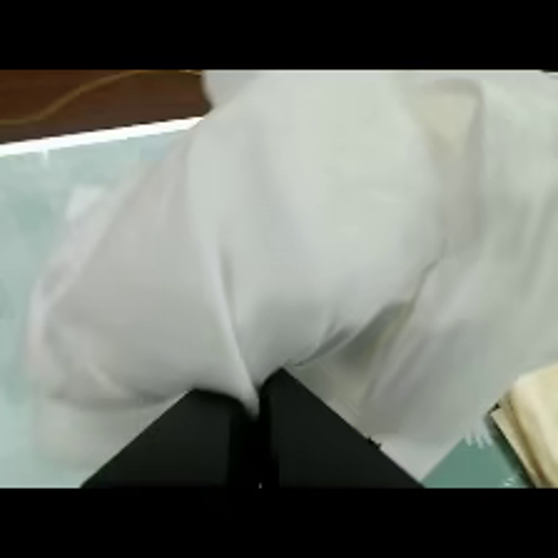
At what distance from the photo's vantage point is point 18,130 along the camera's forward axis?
2.163 feet

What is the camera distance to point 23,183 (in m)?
0.626

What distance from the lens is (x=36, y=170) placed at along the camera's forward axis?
25.11 inches
